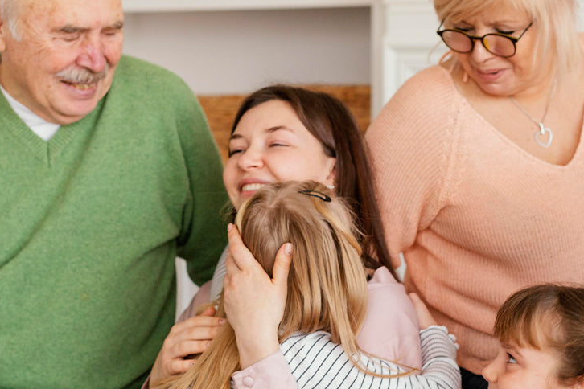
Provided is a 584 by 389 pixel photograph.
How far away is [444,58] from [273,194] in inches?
25.2

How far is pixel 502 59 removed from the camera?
1744 mm

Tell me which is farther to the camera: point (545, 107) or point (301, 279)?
point (545, 107)

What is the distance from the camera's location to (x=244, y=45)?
11.6 feet

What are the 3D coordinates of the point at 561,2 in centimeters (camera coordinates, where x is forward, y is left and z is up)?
(177, -54, 39)

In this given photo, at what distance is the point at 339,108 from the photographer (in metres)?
1.84

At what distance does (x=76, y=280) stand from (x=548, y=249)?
1.00 metres

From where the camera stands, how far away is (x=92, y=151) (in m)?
1.96

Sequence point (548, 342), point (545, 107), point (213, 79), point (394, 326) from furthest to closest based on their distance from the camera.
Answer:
1. point (213, 79)
2. point (545, 107)
3. point (394, 326)
4. point (548, 342)

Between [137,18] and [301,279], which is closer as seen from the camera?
[301,279]

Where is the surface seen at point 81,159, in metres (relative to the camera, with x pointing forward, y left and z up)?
(1.98, 0.46, 0.08)

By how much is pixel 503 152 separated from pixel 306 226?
52 cm

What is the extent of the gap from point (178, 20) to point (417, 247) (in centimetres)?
199

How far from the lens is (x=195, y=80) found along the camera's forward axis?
3631 millimetres

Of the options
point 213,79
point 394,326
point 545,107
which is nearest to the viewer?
point 394,326

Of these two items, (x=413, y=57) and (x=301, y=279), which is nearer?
(x=301, y=279)

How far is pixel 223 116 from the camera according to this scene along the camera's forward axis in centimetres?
329

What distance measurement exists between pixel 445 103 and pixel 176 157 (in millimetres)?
632

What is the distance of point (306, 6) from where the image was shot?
121 inches

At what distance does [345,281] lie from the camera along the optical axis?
1495 mm

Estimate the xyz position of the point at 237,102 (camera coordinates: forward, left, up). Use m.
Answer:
(3.24, 0.19, 0.33)

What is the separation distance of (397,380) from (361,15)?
6.99ft

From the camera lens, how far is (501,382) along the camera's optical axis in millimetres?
1343
